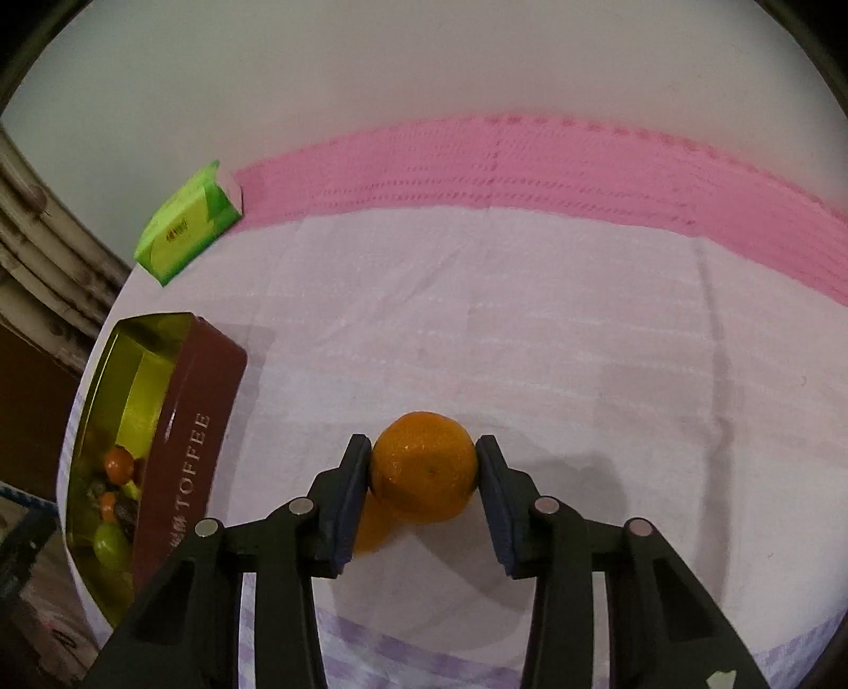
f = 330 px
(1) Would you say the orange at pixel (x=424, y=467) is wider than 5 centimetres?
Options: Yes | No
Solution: No
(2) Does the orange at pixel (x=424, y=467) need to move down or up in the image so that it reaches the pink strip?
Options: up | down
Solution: up
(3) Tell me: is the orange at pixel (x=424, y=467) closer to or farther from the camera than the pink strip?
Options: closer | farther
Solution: closer
